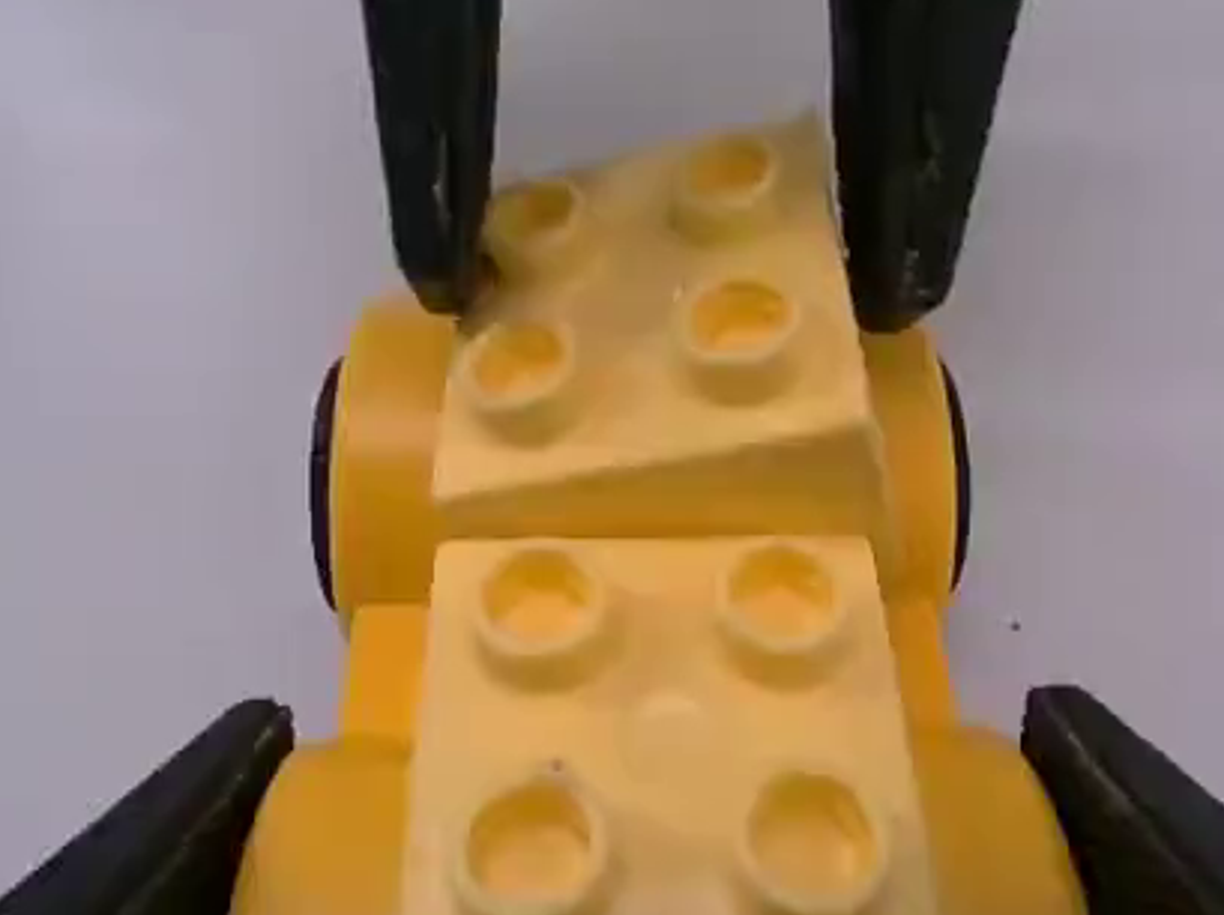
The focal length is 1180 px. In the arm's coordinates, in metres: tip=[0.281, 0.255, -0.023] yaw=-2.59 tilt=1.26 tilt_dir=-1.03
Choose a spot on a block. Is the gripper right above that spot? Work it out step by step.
Block: at (662, 763)
Going straight down, the gripper lands at: (673, 763)
Error right in the image ~ -0.001 m
Error up in the image ~ -0.011 m
Image right, in the arm's axes = (cos(yaw), sin(yaw)) = (cos(-2.59), sin(-2.59)) = (-0.852, -0.524)
Image up, in the arm's axes = (-sin(yaw), cos(yaw)) = (0.524, -0.852)
Move = error right * image right + error up * image up = -0.001 * (-0.852, -0.524) + (-0.011) * (0.524, -0.852) = (-0.005, 0.010) m
Target = tip + move = (0.281, 0.255) + (-0.005, 0.010) = (0.276, 0.265) m
Length of the move = sqrt((-0.005)**2 + 0.010**2) = 0.011 m
Lined up (within 0.02 m)? 0.011 < 0.02, so yes
